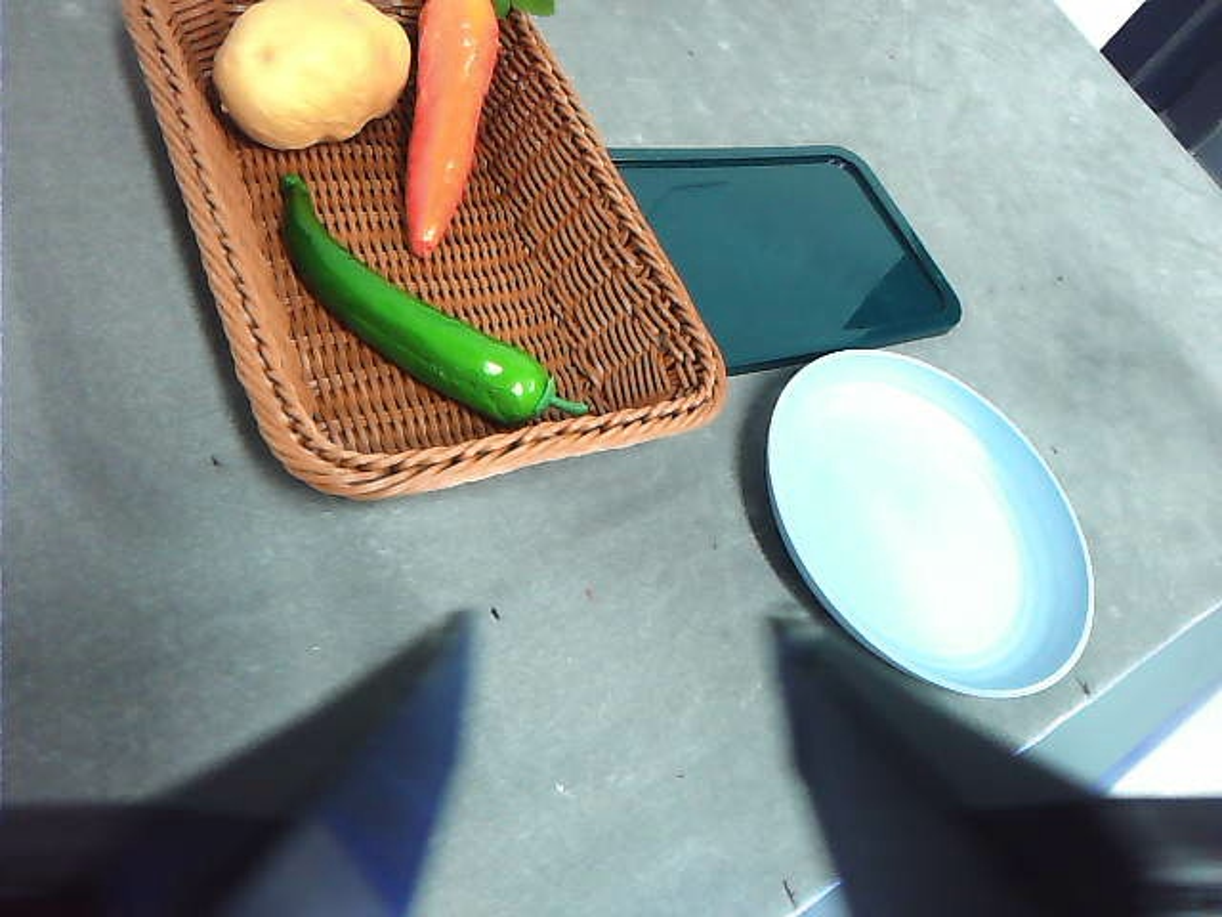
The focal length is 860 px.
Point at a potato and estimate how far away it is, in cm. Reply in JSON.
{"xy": [310, 65], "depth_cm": 38.3}
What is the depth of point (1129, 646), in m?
0.487
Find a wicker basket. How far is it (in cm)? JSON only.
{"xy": [640, 287], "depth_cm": 39.7}
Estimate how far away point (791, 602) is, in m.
0.411
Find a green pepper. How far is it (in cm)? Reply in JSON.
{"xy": [405, 331], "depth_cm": 36.0}
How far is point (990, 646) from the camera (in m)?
0.444
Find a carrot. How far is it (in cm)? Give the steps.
Position in the image: (449, 113)
Edges: (413, 124), (478, 129)
Size in the image = sqrt((478 - 413)^2 + (129 - 124)^2) = 65 px
True size ≈ 3.1 cm
Depth = focal length * true size / size in the image = 860 * 3.1 / 65 = 41.0 cm
